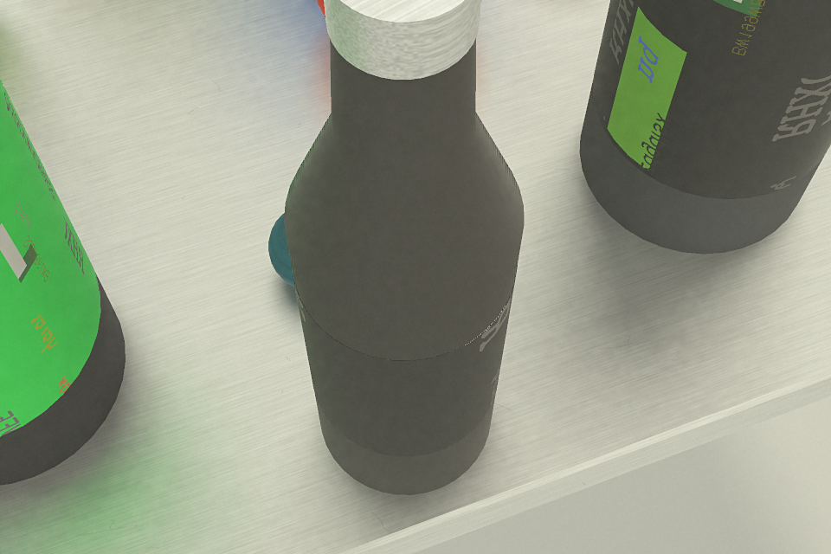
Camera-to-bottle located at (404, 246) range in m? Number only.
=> 0.276
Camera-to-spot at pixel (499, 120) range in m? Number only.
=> 0.485
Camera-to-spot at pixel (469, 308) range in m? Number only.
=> 0.296
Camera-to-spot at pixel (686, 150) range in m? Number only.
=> 0.403
